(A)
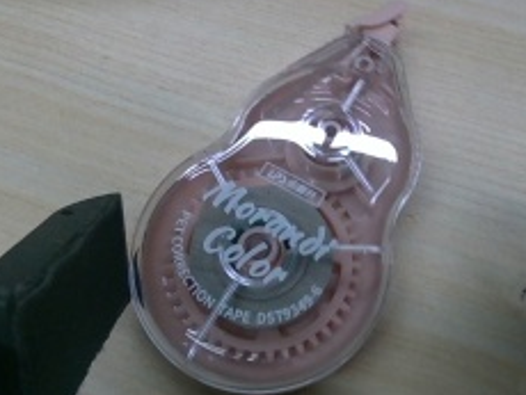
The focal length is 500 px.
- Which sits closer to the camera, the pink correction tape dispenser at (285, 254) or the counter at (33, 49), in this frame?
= pink correction tape dispenser
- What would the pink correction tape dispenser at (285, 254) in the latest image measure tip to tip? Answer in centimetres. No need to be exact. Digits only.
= 7
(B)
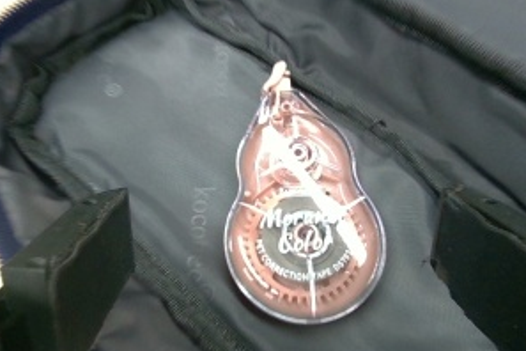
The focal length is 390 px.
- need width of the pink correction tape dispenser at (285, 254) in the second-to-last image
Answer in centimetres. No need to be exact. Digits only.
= 4
